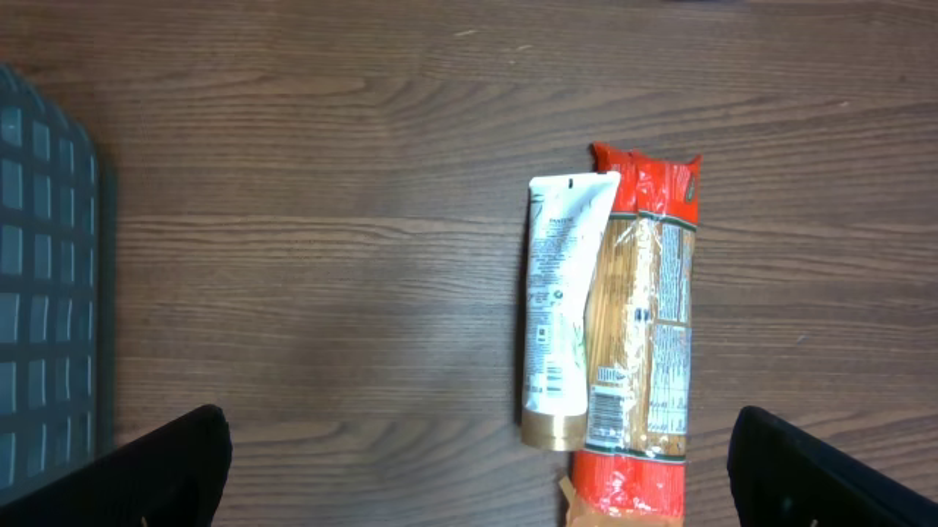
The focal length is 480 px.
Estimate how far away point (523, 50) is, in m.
0.420
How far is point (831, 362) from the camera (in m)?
0.409
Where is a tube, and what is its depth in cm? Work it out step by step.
Location: (572, 198)
Edge pixels: (565, 450), (574, 174)
Size in the image = √((574 − 565)² + (450 − 174)²) = 276 px
Real size ≈ 21.0 cm
Distance = focal length × real size ÷ size in the image = 480 × 21.0 ÷ 276 = 36.5 cm
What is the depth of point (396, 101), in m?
0.404
